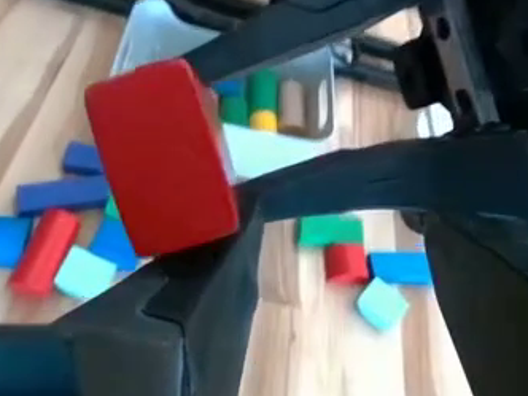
**Question:** In the approach direction, what's the distance between the fingertips and the blue block at (73, 194)?
**Answer:** Close to 26.9 centimetres.

**Question:** In the approach direction, what's the distance between the fingertips and the green block at (325, 229)?
**Answer:** Close to 31.3 centimetres.

**Question:** Would you need to slide right to line up with the blue block at (73, 194)?
**Answer:** No

**Question:** Side of the red block at (151, 108) with respect to the end effector: left or right?
**Answer:** Left for the red block at (151, 108).

